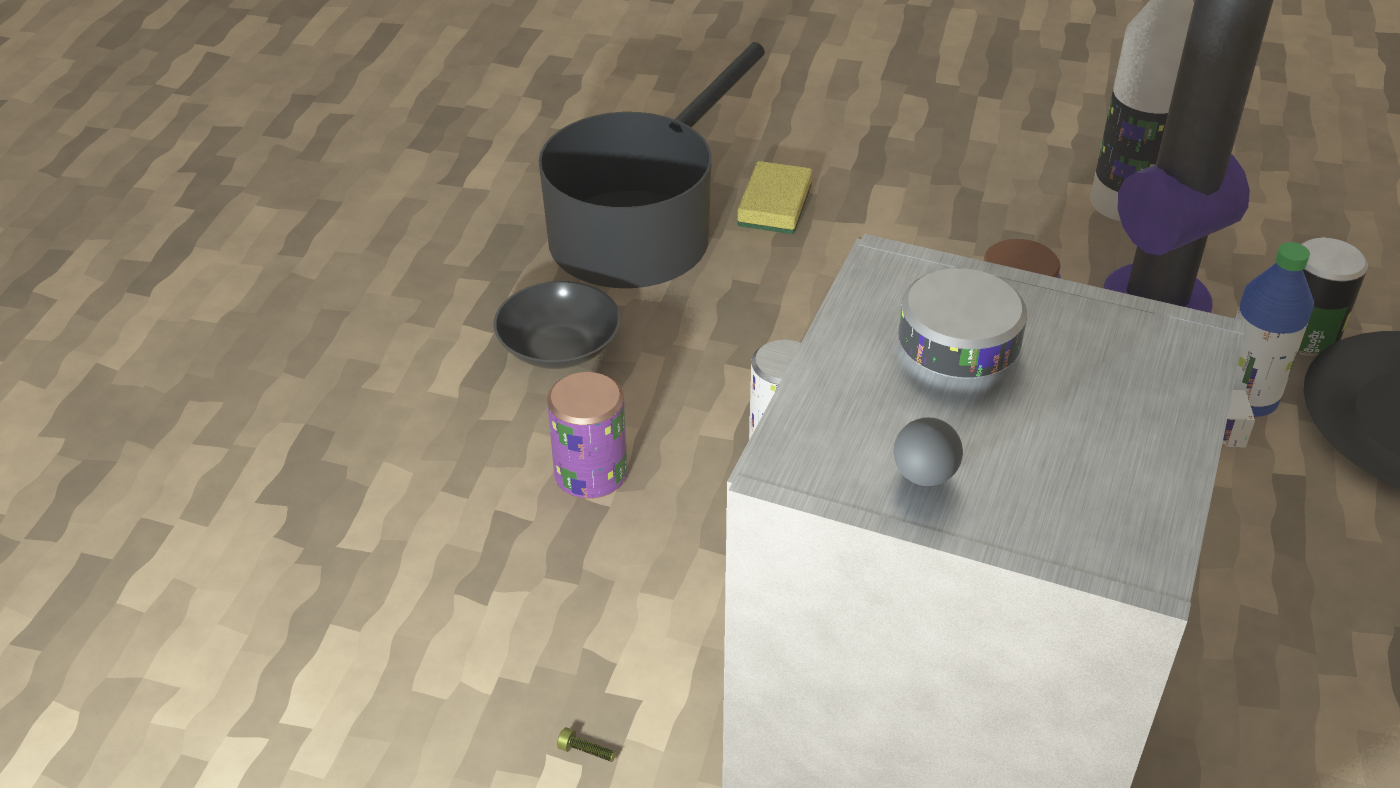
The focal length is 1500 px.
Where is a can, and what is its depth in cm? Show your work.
Position in the image: (962, 323)
Endpoints: (900, 315), (1023, 331)
Apparent size = √((1023 - 900)² + (331 - 315)²) = 124 px
Real size ≈ 8.2 cm
Depth = focal length · real size / apparent size = 1500 · 8.2 / 124 = 99.2 cm
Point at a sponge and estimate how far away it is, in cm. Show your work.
Position in the image: (774, 197)
Endpoints: (744, 192), (804, 201)
Apparent size = √((804 - 744)² + (201 - 192)²) = 61 px
Real size ≈ 7.4 cm
Depth = focal length · real size / apparent size = 1500 · 7.4 / 61 = 182.0 cm
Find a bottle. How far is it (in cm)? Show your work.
Position in the image: (1273, 327)
Endpoints: (1236, 316), (1302, 338)
Apparent size = √((1302 - 1236)² + (338 - 316)²) = 70 px
Real size ≈ 6.7 cm
Depth = focal length · real size / apparent size = 1500 · 6.7 / 70 = 143.6 cm
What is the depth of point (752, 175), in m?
1.867
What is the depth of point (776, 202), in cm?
182.4
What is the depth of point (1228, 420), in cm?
152.2
